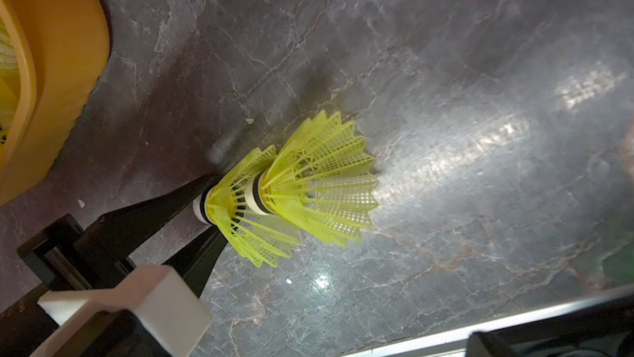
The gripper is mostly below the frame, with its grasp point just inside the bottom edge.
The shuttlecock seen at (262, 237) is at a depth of 23.1 cm.
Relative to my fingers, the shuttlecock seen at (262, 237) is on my left.
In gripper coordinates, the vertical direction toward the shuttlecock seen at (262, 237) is down.
